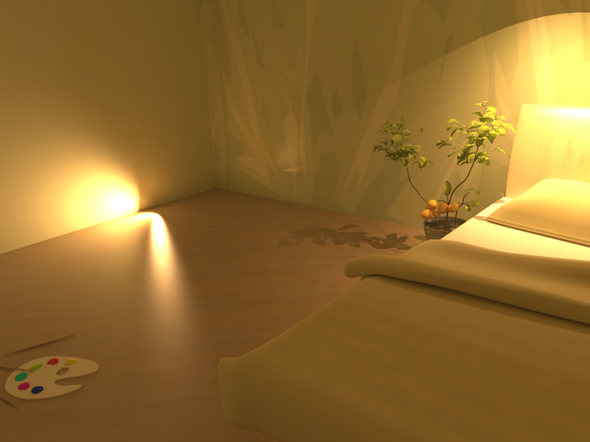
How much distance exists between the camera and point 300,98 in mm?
4019

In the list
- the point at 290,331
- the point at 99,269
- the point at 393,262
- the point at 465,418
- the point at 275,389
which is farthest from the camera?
the point at 99,269

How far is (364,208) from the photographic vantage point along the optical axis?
3.91 meters

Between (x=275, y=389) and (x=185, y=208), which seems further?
(x=185, y=208)

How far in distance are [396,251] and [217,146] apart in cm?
228

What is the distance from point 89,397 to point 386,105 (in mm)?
2580

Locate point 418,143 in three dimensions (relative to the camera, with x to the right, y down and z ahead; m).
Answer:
(0.84, -0.53, 3.46)

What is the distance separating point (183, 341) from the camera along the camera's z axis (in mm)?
2384

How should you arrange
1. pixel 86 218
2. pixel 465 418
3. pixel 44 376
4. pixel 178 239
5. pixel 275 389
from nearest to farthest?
pixel 465 418
pixel 275 389
pixel 44 376
pixel 178 239
pixel 86 218

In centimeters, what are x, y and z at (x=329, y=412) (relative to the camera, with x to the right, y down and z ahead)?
(9, 48, 126)

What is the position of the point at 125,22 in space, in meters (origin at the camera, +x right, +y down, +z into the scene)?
(-1.32, -1.55, 4.00)

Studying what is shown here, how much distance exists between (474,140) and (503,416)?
1.88 metres

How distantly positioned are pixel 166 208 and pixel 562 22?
10.5ft

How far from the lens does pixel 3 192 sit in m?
3.54

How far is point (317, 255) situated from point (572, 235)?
149cm

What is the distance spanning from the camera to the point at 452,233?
2.45 m

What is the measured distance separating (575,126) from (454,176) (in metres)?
0.81

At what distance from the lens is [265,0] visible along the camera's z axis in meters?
3.97

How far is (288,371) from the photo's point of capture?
1.41 meters

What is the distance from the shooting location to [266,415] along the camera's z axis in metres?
1.39

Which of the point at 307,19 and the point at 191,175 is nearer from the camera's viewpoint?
the point at 307,19

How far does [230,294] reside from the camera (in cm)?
282
